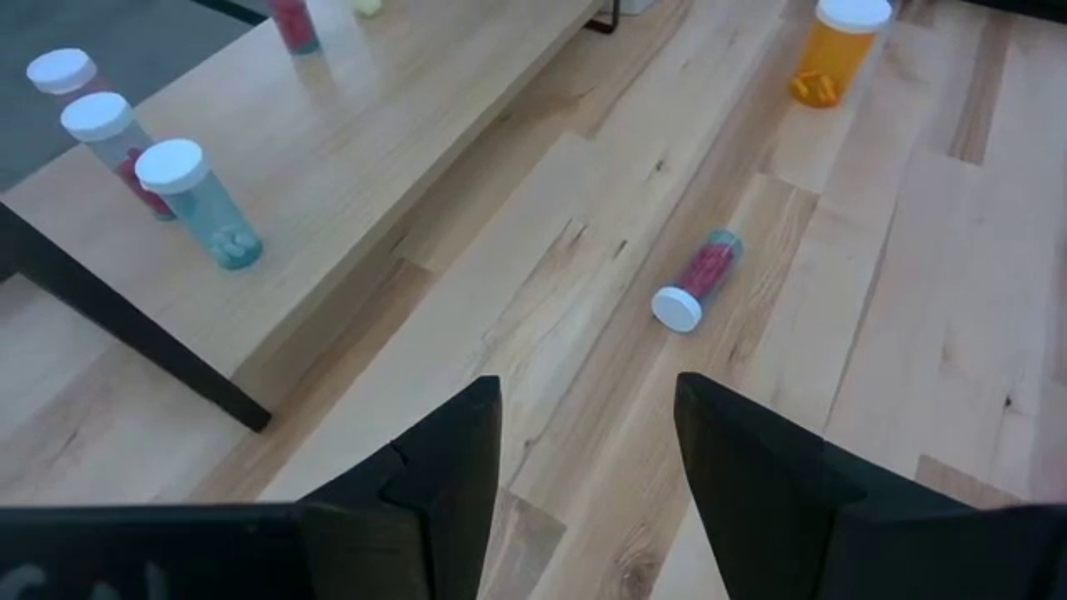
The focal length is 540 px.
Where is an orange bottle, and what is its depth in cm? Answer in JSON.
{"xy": [827, 67], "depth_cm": 37.9}
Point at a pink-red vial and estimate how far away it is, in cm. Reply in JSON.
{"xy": [676, 300], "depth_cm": 28.2}
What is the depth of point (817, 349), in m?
0.291
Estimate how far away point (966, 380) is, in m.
0.279
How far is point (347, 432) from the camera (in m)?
0.269
